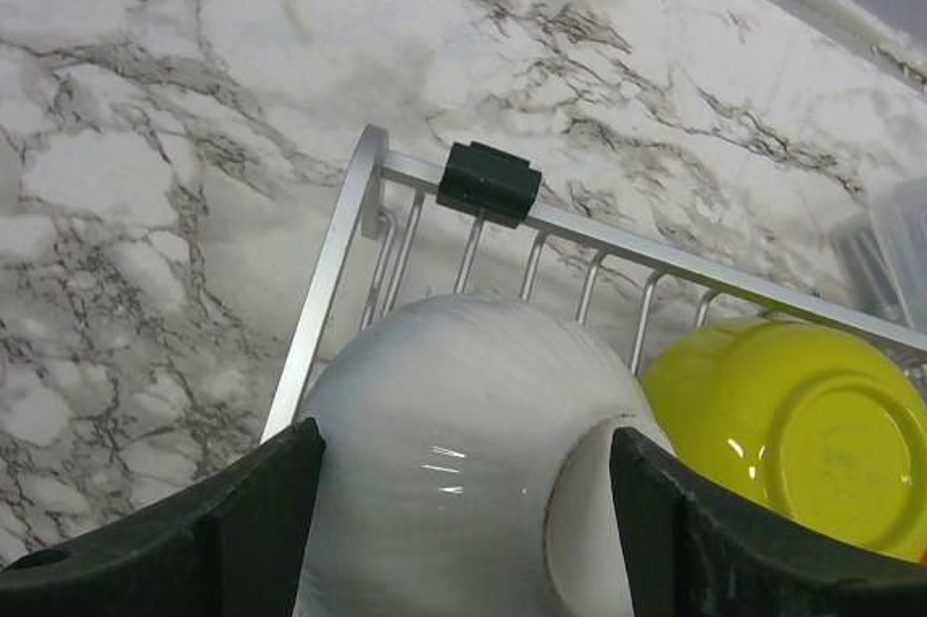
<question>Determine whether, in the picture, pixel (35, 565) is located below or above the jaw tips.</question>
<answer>Below</answer>
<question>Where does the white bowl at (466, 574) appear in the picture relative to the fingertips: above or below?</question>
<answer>Below</answer>
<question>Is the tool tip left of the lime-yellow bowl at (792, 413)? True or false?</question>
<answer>True</answer>
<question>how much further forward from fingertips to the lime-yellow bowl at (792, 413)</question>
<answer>0.030 m</answer>
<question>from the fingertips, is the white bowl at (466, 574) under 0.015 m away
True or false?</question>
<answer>False</answer>
